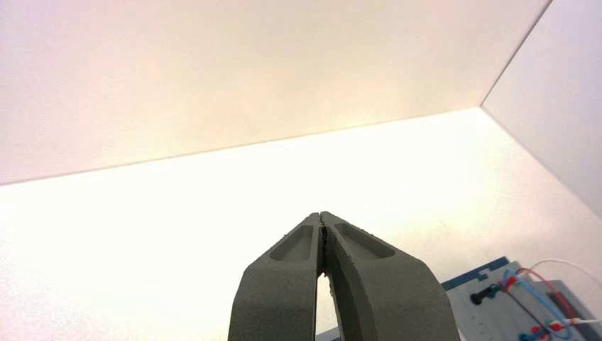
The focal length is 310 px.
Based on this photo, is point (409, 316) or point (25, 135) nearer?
point (409, 316)

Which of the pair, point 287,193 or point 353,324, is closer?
point 353,324

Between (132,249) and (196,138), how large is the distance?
209mm

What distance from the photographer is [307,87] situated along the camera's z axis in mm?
548

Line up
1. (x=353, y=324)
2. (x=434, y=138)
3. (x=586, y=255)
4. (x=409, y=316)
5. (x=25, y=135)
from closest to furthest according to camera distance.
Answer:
(x=409, y=316) → (x=353, y=324) → (x=25, y=135) → (x=586, y=255) → (x=434, y=138)

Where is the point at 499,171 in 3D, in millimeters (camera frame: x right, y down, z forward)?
(418, -3, 641)

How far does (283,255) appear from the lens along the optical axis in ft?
0.303

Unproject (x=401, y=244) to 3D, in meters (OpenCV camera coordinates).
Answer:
(0.166, 0.116, 0.504)

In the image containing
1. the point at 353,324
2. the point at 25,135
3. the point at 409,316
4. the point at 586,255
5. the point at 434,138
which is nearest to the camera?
the point at 409,316

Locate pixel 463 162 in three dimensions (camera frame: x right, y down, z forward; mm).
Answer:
(346, -23, 648)

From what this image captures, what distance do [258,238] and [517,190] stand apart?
52.1 cm

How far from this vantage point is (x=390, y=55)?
0.557m

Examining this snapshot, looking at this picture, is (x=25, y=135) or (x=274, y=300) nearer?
(x=274, y=300)

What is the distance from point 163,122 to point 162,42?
0.135 m

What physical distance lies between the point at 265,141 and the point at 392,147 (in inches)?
10.48

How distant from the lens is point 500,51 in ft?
2.139

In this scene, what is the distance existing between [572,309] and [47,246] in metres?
0.696

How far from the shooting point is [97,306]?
0.391 meters

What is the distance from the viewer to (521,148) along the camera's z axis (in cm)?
69.8

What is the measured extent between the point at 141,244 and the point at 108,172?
162 mm

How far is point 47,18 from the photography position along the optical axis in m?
0.348

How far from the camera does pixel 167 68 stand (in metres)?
0.437

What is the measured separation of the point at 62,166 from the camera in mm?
496
